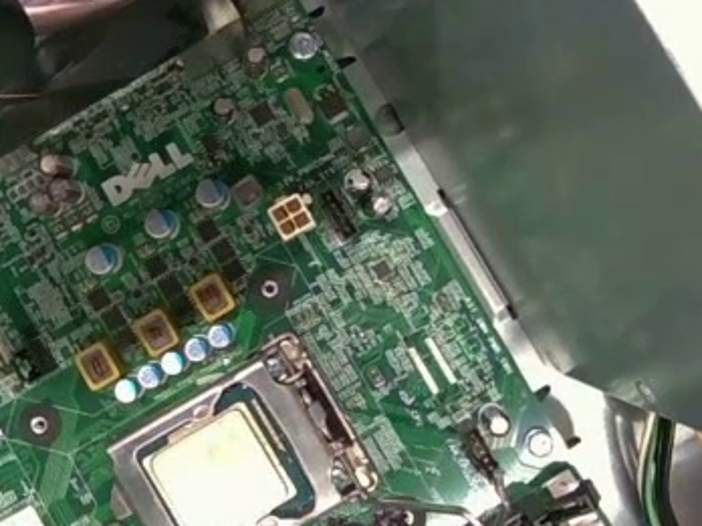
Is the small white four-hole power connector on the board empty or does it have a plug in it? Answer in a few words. empty, no plug in it
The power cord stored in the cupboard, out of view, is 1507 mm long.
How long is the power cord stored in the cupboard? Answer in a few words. 1507 mm
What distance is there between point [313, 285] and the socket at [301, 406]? Around 34 mm.
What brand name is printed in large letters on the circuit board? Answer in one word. Dell
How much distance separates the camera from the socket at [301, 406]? Its depth is about 224 mm.
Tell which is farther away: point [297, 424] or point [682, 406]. That's point [297, 424].
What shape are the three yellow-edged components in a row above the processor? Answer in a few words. roughly square
